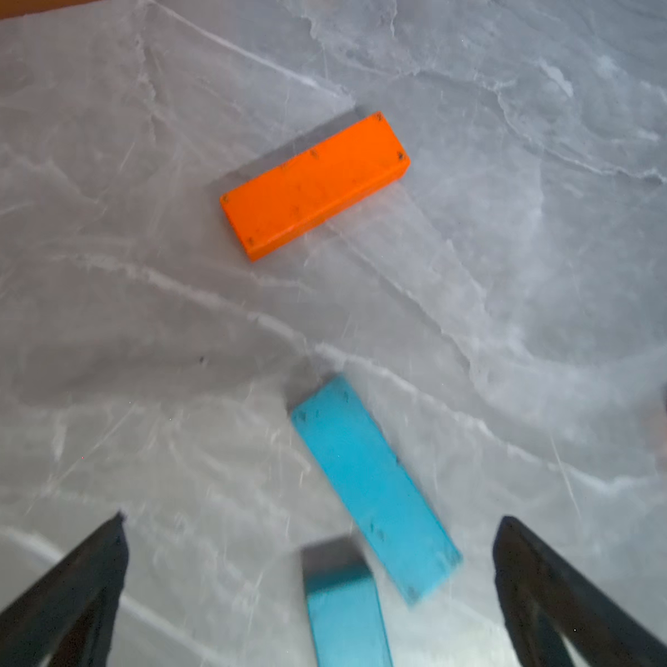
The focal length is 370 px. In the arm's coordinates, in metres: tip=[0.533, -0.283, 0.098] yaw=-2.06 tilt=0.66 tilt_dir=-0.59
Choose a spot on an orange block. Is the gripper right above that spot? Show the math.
Orange block: pixel (300, 193)
Going straight down, the gripper lands at: (300, 480)
Offset right in the image ≈ -0.002 m
Offset up in the image ≈ 0.121 m
Image right, in the arm's axes = (cos(yaw), sin(yaw)) = (cos(-2.06), sin(-2.06)) = (-0.470, -0.883)
Image up, in the arm's axes = (-sin(yaw), cos(yaw)) = (0.883, -0.470)
Move = offset right × image right + offset up × image up = -0.002 × (-0.470, -0.883) + 0.121 × (0.883, -0.470) = (0.108, -0.055) m
New position = tip + move = (0.533, -0.283) + (0.108, -0.055) = (0.641, -0.338) m
Length of the move = √(0.108² + (-0.055)²) = 0.121 m
Lined up (within 0.02 m)? 0.121 ≥ 0.02, so no
